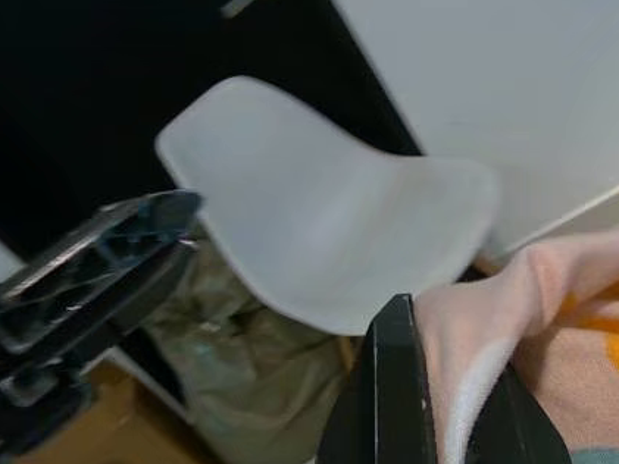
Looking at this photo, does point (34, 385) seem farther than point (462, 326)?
Yes

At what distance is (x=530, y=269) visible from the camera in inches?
3.67

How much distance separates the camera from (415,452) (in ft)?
0.225

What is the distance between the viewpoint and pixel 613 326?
0.096 metres

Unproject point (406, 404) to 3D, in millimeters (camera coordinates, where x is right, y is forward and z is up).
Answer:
(12, 75, -22)

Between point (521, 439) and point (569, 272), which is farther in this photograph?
point (569, 272)

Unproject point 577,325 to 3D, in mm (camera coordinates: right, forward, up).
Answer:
(45, 97, -16)

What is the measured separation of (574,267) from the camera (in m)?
0.094

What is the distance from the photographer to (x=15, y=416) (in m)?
0.181

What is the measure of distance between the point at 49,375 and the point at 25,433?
1.8 centimetres

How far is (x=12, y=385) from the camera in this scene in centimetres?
18.0

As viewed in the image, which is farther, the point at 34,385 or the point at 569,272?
the point at 34,385

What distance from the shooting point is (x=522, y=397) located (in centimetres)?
7.5

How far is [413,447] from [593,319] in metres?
0.046

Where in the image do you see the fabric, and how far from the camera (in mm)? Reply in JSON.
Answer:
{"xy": [594, 375], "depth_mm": 90}

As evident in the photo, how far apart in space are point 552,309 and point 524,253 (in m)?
0.011

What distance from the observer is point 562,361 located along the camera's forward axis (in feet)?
0.308
